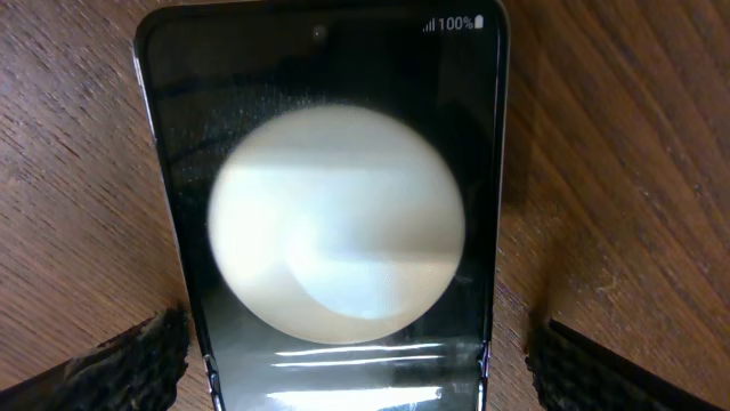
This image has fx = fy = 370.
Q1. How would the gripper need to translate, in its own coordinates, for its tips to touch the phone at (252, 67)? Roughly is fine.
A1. Left: 2 cm, then up: 6 cm, then forward: 1 cm.

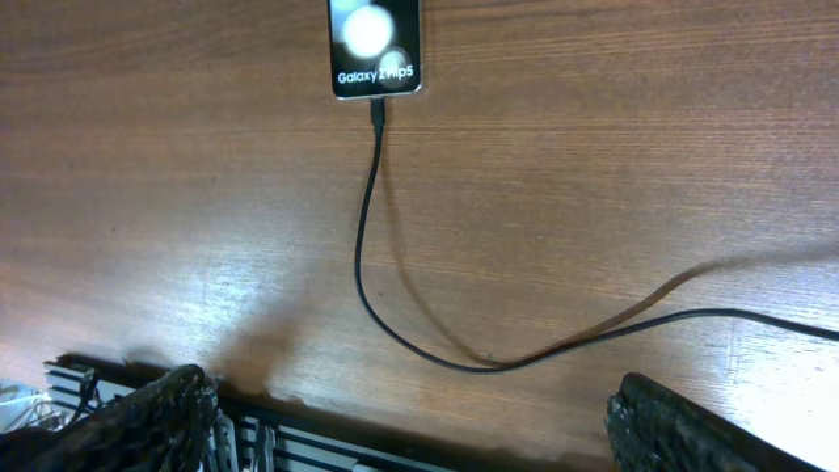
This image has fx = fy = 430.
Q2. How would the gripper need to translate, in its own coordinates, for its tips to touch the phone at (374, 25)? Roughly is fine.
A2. Left: 3 cm, then up: 8 cm, then forward: 26 cm.

